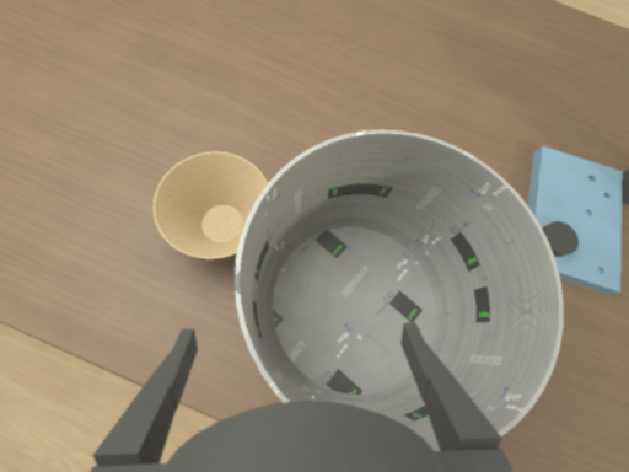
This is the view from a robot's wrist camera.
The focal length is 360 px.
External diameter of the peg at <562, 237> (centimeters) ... 3.3
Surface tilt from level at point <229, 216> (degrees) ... 0
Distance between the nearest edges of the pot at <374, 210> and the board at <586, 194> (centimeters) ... 8.7
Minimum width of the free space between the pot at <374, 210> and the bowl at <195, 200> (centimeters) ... 0.9
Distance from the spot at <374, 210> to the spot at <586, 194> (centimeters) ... 22.8
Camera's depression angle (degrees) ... 71
